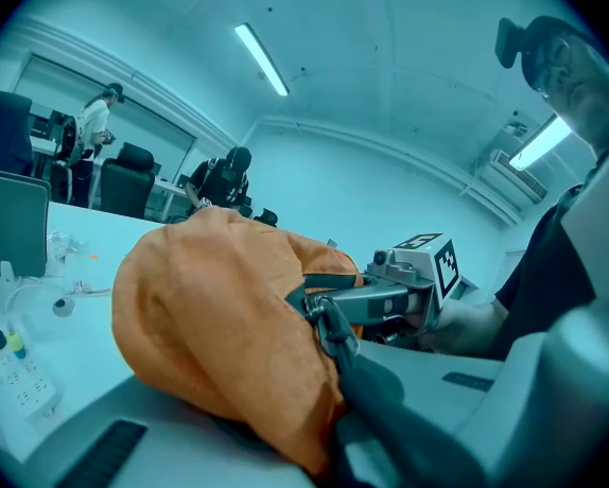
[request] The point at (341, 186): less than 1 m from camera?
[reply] No
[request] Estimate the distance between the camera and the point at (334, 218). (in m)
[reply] Approximately 2.25 m
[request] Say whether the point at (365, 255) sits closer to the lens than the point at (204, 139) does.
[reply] Yes
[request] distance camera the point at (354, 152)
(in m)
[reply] Approximately 2.31 m
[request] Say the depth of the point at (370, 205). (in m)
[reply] Approximately 2.15 m
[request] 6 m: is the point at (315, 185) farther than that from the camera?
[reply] No
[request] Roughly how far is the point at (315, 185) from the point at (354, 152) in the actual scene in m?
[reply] Approximately 0.84 m
